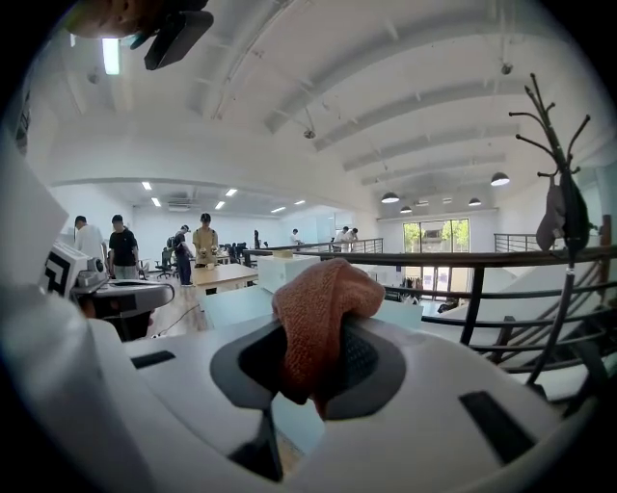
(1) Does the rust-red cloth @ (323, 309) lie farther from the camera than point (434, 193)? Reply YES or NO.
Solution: NO
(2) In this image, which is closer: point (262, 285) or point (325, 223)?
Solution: Point (262, 285) is nearer the lens.
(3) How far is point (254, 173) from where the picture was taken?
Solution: 8.8 feet.
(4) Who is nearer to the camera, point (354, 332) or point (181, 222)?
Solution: Closer: point (354, 332)
